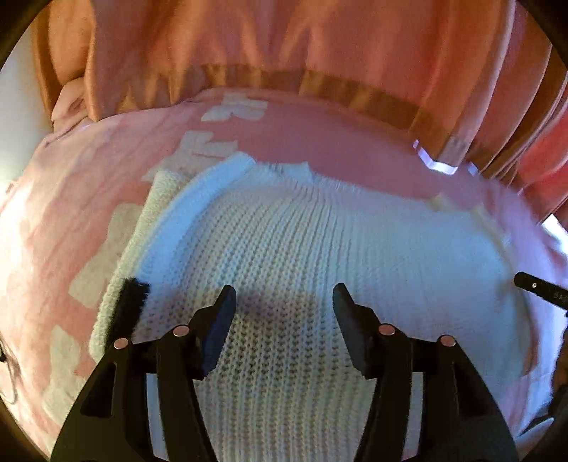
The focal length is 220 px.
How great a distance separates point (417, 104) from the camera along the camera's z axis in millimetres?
298

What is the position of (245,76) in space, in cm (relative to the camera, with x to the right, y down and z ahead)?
(-6.3, -27.3, 29.1)

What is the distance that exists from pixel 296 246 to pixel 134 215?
0.553ft

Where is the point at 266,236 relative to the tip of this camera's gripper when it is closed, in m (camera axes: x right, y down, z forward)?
(-0.012, -0.037, 0.026)

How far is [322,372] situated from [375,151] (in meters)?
0.321

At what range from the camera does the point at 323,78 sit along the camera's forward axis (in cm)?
29.5

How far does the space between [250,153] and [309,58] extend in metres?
0.201

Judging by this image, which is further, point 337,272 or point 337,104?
point 337,104

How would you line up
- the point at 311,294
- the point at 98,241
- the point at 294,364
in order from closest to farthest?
the point at 294,364 < the point at 311,294 < the point at 98,241

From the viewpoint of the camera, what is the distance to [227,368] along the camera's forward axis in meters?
0.100

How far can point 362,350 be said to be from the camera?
0.238 ft

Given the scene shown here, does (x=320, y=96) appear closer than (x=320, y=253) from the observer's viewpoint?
No

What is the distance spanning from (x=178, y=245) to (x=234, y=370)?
0.292 ft

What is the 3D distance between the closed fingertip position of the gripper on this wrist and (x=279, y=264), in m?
0.023

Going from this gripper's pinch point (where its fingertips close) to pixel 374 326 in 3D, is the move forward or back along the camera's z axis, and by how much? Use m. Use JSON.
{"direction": "back", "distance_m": 0.053}

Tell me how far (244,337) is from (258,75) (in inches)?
14.76

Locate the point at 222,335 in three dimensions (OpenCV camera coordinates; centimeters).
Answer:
(-2.7, 4.3, 8.9)

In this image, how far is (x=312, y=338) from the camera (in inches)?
4.60

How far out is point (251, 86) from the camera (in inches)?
12.37

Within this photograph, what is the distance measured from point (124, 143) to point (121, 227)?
0.545ft

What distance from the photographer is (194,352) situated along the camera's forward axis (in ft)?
0.218

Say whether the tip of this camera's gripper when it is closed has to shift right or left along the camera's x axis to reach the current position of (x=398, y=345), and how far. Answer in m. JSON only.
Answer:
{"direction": "right", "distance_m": 0.042}

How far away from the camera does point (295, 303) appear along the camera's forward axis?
0.130 m

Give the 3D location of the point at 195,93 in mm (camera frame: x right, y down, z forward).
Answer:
(-157, -260, 304)

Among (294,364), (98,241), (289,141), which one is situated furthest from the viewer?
(289,141)

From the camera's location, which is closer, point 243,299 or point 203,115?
point 243,299

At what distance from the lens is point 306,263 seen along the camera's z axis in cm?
14.8
